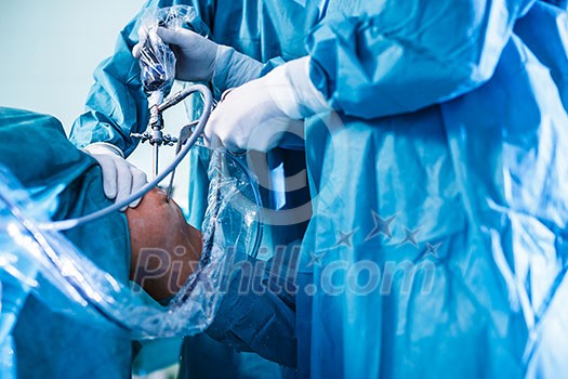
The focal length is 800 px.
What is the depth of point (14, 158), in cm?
84.3
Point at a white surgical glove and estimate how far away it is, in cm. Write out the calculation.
Location: (206, 59)
Edges: (140, 36), (256, 77)
Span in pixels = sqrt((256 - 140)**2 + (77 - 36)**2) = 123 px
Actual span ~ 19.2 cm
Depth = focal length * actual span / span in pixels = 800 * 19.2 / 123 = 124.9 cm
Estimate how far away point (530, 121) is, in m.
0.90
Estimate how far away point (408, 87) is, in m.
0.86
